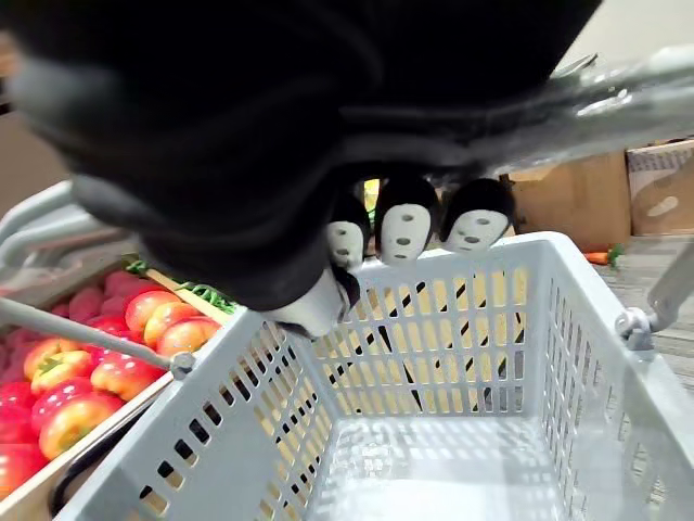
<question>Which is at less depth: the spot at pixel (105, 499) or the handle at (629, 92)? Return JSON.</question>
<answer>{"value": "handle at (629, 92)"}</answer>
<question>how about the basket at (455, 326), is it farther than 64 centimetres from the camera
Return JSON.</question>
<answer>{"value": false}</answer>
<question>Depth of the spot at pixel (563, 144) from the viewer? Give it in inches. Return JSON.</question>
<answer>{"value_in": 2.6}</answer>
